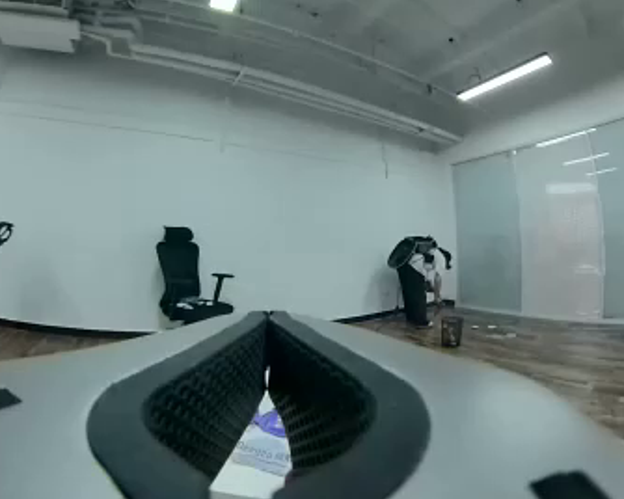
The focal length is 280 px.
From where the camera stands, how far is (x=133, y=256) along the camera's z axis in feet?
7.81

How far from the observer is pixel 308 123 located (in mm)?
3314

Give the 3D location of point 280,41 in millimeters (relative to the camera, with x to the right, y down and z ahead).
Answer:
(-288, -2172, 2416)

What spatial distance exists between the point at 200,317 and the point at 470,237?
4103mm

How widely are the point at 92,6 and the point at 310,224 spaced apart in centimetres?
330.5

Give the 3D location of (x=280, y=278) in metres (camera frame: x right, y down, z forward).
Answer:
(-0.352, 0.332, 3.232)

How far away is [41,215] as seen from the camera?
1.88 metres

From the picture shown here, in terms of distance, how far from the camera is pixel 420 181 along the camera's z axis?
443.1 cm

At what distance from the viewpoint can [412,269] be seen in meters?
3.65

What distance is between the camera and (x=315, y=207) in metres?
3.42

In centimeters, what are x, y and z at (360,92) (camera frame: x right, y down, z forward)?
(73.4, -213.7, 348.8)

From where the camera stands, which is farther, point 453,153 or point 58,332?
point 453,153

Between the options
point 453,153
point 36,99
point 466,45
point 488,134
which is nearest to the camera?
point 36,99

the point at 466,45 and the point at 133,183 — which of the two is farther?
the point at 466,45

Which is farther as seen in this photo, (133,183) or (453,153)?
(453,153)

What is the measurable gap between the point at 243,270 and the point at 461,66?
4.16 meters

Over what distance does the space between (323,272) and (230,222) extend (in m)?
1.31

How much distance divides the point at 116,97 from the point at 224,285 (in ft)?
7.43

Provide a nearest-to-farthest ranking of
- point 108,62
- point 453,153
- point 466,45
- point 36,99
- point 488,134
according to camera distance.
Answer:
1. point 36,99
2. point 108,62
3. point 466,45
4. point 488,134
5. point 453,153

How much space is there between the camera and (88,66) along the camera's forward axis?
6.193ft

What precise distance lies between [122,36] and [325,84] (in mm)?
2464

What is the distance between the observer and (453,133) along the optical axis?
172.47 inches

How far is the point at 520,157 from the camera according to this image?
3.54 m
